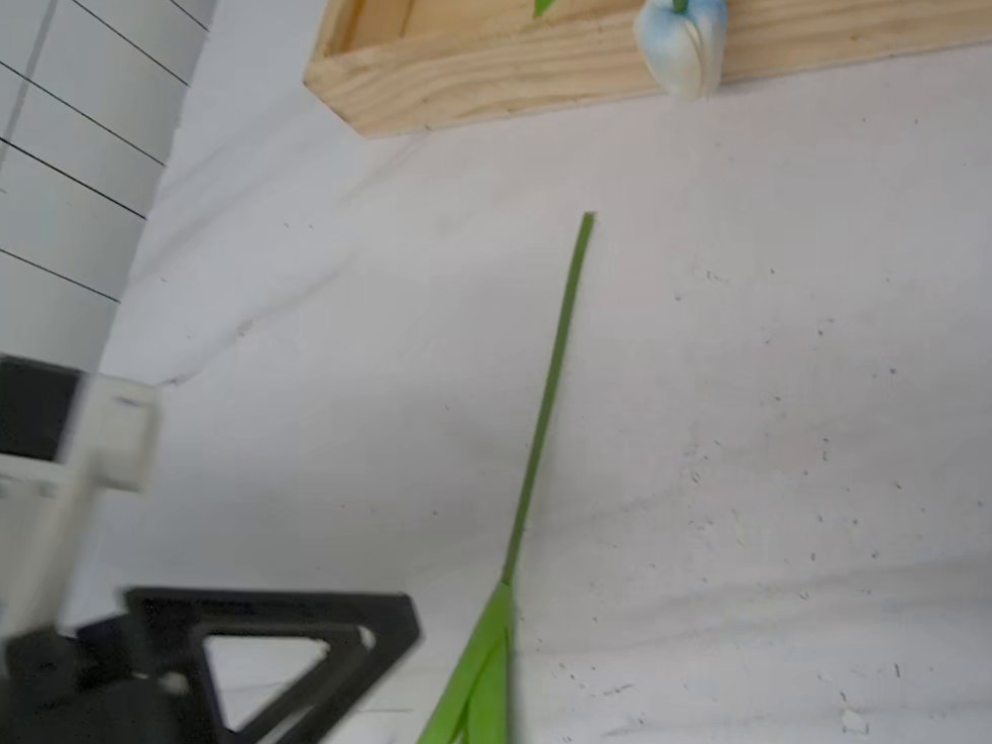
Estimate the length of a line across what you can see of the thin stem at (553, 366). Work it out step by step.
Physical size ≈ 17.8 cm
Edges: (506, 583), (588, 212)
Size in pixels = √((588 - 506)² + (583 - 212)²) = 380 px
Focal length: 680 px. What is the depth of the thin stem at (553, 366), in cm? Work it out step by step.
Depth = focal length × physical size / size in pixels = 680 × 17.8 / 380 = 31.9 cm
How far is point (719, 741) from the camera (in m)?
0.254
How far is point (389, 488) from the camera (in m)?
0.375
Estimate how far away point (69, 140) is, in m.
0.611
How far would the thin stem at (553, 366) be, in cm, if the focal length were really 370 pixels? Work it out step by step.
Depth = focal length × physical size / size in pixels = 370 × 17.8 / 380 = 17.3 cm
